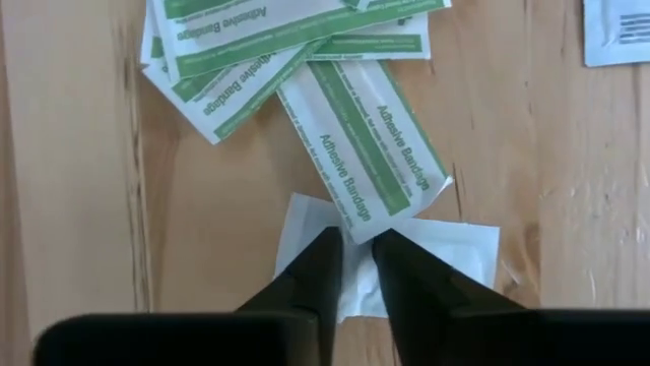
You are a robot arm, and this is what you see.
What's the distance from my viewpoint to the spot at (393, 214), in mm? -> 89 mm
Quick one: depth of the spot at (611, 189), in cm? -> 9.6 cm
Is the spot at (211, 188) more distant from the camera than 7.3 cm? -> yes
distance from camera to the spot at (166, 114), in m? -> 0.090 m
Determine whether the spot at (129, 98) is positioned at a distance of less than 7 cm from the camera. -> no
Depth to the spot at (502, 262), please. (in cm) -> 9.6 cm
